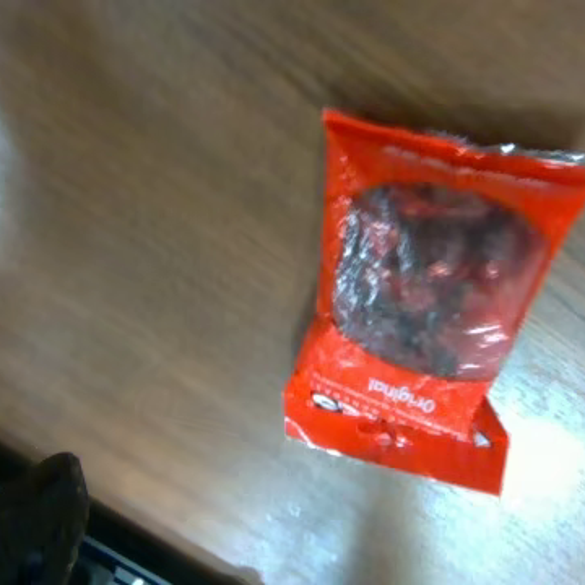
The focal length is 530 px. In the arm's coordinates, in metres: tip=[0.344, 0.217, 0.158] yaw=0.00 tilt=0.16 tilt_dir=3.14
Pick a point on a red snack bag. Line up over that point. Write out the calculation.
Red snack bag: pixel (452, 212)
Spot straight below the gripper: (393, 243)
Gap right in the picture ≈ 0.022 m
Gap up in the picture ≈ 0.013 m
Picture right, in the arm's axes = (cos(yaw), sin(yaw)) = (cos(0.00), sin(0.00)) = (1.000, 0.000)
Picture up, in the arm's axes = (-sin(yaw), cos(yaw)) = (0.000, 1.000)
Move = gap right · picture right + gap up · picture up = 0.022 · (1.000, 0.000) + 0.013 · (0.000, 1.000) = (0.022, 0.013) m
New position = tip + move = (0.344, 0.217) + (0.022, 0.013) = (0.366, 0.230) m
Length of the move = √(0.022² + 0.013²) = 0.026 m
Lined up already (within 0.02 m)? 0.026 ≥ 0.02, so no
